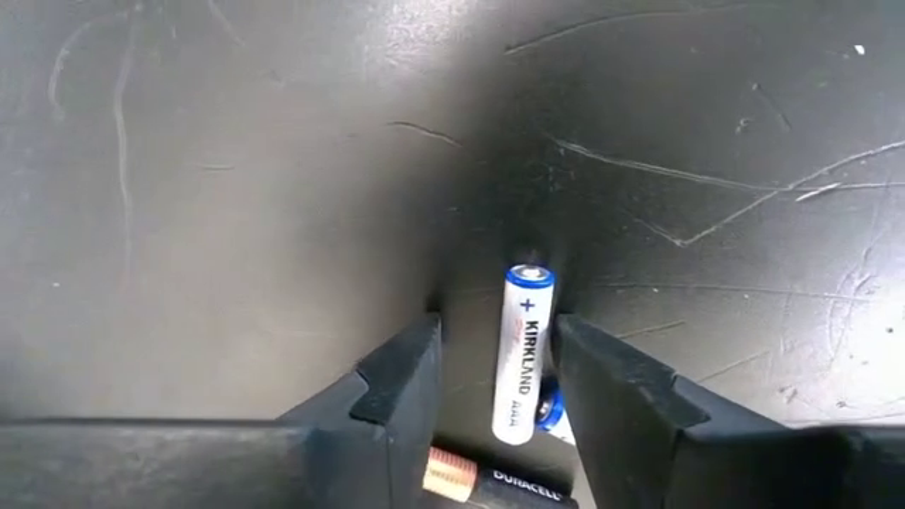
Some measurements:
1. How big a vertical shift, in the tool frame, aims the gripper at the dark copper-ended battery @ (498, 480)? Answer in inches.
Down: 1.5 inches.
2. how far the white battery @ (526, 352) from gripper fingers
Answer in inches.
0.4 inches.
